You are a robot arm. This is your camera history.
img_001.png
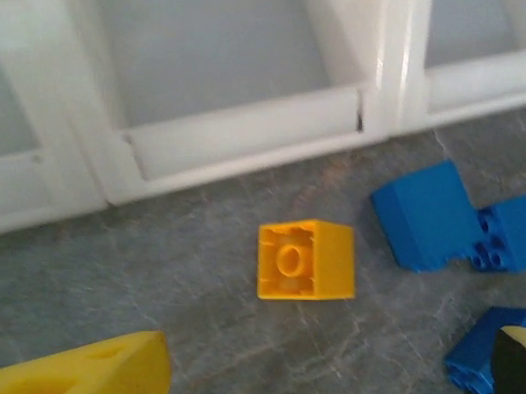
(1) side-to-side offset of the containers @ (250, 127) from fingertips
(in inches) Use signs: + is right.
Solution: -1.2
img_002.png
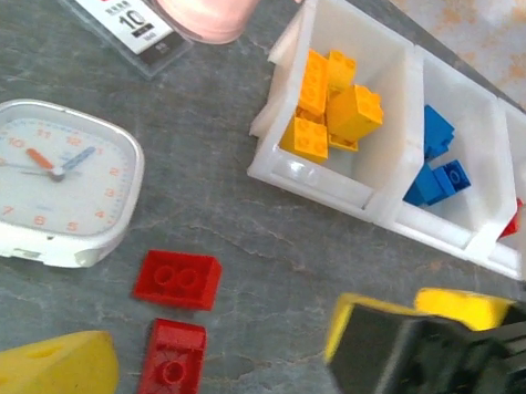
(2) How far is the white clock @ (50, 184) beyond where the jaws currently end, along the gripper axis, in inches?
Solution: 6.2
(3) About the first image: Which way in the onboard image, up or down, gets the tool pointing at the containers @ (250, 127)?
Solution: up
